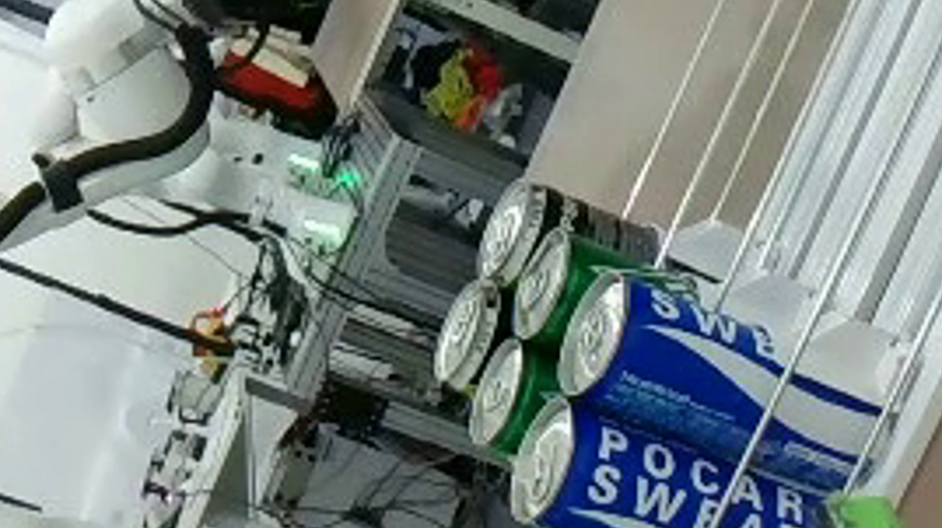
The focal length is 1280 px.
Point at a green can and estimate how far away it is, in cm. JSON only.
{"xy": [516, 389], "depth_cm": 55.2}
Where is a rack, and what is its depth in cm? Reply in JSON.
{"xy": [873, 250], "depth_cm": 57.7}
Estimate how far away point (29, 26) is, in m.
4.759
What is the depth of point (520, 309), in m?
0.575
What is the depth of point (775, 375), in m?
0.487
